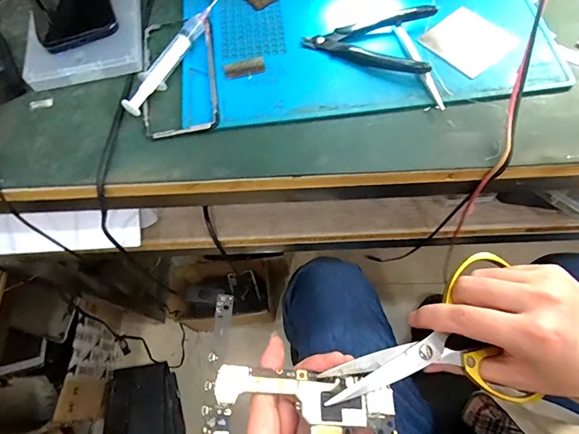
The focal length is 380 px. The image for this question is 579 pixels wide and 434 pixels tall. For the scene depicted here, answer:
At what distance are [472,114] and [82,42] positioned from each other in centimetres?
35.7

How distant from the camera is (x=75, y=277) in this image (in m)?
0.624

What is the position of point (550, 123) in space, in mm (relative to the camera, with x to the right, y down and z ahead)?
(222, -80, 327)

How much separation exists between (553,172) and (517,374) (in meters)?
0.171

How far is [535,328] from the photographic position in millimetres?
235

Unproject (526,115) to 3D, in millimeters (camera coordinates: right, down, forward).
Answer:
(203, -87, 329)

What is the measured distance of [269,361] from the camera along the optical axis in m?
0.256

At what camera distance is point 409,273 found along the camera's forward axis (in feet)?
3.403

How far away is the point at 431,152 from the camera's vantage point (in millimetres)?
327

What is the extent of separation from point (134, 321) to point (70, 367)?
0.728 ft

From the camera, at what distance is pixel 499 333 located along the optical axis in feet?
0.809

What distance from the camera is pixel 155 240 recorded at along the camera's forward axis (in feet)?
1.509

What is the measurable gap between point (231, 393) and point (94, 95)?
298mm

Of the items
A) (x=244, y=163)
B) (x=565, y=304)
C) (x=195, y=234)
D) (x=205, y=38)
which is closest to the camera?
(x=565, y=304)

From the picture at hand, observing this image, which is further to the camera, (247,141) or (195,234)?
(195,234)

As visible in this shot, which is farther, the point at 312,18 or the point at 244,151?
the point at 312,18

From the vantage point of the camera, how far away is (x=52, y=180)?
32.5 centimetres

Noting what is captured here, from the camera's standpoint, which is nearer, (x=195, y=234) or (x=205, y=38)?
(x=205, y=38)

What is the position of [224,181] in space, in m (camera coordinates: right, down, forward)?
(-0.054, -0.030, 0.321)

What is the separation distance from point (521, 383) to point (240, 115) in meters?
0.300

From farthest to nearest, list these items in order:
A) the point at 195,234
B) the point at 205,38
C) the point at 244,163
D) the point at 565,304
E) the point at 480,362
the point at 195,234 > the point at 205,38 > the point at 244,163 > the point at 480,362 > the point at 565,304

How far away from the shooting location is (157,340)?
1009 mm

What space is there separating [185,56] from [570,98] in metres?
0.352
